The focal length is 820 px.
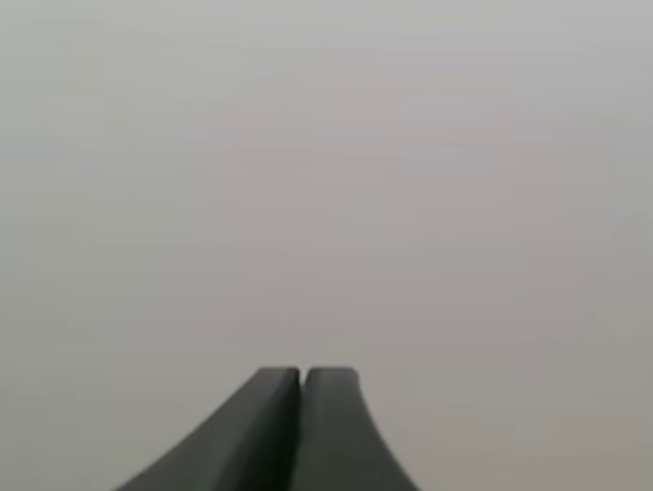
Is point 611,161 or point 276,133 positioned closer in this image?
point 611,161

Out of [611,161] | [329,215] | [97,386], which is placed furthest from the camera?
[97,386]

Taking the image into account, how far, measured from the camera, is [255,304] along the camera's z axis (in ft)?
1.711

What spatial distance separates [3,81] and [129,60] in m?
0.097

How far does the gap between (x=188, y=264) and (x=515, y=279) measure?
207mm

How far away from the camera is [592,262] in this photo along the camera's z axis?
0.456 m

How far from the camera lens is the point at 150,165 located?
53.8 cm

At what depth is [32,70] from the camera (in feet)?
1.835

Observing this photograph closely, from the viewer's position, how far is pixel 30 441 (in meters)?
0.580

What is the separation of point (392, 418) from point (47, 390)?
9.41 inches

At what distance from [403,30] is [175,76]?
0.495 ft

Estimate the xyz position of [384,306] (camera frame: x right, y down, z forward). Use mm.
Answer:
(35, 36, 495)

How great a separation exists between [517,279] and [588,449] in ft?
0.347

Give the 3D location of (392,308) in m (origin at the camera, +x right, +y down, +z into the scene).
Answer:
(0.040, 0.037, 0.494)

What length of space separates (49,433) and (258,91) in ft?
0.891

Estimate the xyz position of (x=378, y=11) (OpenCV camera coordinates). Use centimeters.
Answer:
(3.1, -14.0, 48.3)

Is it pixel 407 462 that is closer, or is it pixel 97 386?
pixel 407 462

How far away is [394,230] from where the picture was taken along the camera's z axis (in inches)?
19.29

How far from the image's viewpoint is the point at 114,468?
561 millimetres

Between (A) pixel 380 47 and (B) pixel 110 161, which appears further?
(B) pixel 110 161

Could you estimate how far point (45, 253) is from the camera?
566 mm

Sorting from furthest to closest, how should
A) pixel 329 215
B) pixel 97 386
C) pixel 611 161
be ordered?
pixel 97 386
pixel 329 215
pixel 611 161

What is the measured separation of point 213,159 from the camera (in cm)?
52.4
